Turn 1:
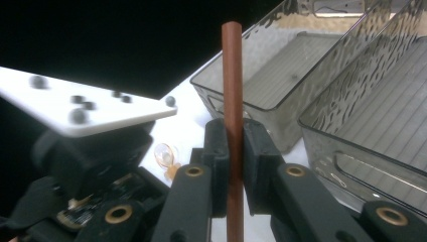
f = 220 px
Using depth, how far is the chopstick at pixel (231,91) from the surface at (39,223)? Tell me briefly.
Estimated: 10.9 centimetres.
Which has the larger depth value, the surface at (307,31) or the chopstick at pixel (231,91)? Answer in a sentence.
I think the surface at (307,31).
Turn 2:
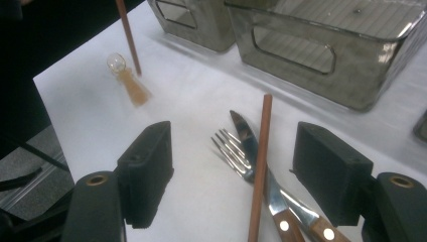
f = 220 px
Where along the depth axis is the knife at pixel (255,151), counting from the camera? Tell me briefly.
Roughly 18.9 centimetres.
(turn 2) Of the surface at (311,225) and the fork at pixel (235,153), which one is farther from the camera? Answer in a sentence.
I'd go with the fork at pixel (235,153).
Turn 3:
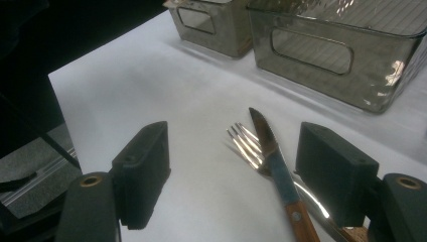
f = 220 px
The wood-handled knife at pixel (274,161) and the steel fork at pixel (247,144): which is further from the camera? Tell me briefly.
The steel fork, by depth.
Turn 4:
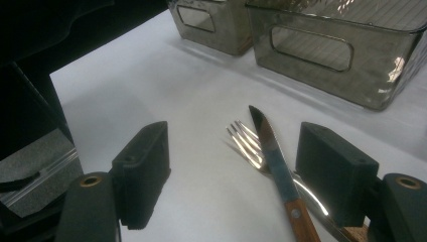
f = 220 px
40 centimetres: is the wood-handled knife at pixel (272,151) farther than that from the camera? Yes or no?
no
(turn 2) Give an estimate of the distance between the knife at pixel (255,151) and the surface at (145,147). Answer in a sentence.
My estimate is 12.8 centimetres.
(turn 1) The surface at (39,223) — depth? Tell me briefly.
Looks like 10.2 centimetres.
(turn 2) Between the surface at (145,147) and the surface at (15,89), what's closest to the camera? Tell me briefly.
the surface at (145,147)
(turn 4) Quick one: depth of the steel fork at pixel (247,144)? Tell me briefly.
20.6 centimetres, roughly.
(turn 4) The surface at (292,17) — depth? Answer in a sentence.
It's roughly 19.2 centimetres from the lens.
